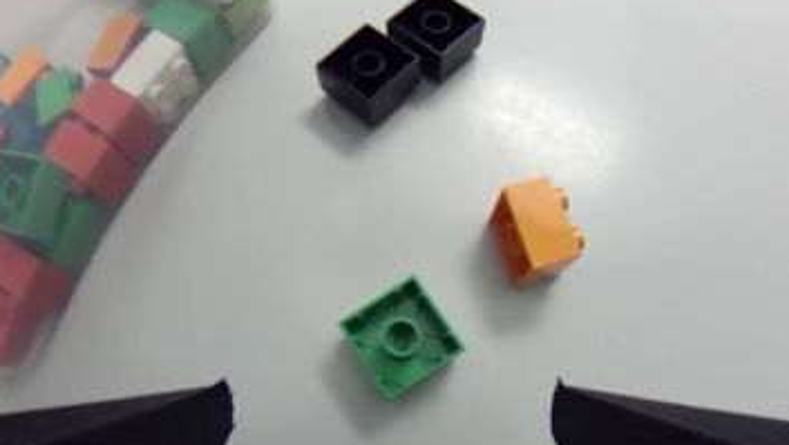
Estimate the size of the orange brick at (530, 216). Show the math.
True size ≈ 3.4 cm
Opposite edges: (519, 183), (552, 276)
Size in pixels = sqrt((552 - 519)^2 + (276 - 183)^2) = 99 px
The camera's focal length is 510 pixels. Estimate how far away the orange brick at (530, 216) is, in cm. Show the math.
Depth = focal length * true size / size in pixels = 510 * 3.4 / 99 = 17.5 cm
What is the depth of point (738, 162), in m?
0.21
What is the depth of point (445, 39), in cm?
20.6
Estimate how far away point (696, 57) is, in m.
0.23
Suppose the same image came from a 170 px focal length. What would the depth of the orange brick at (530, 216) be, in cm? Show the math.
Depth = focal length * true size / size in pixels = 170 * 3.4 / 99 = 5.8 cm
